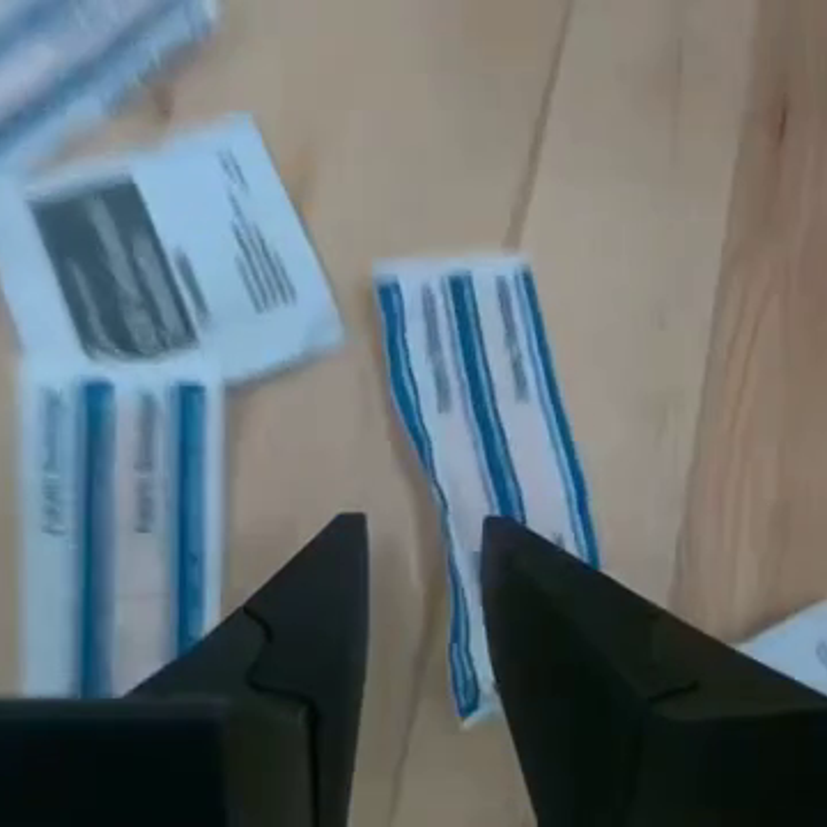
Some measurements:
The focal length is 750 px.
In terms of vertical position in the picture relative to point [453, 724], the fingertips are further up.
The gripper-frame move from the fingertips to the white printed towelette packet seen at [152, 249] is 5 centimetres to the left, 3 centimetres up and 5 centimetres forward.
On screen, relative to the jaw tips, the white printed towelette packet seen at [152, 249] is higher.
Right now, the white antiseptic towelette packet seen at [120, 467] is 6 centimetres from the gripper tips.
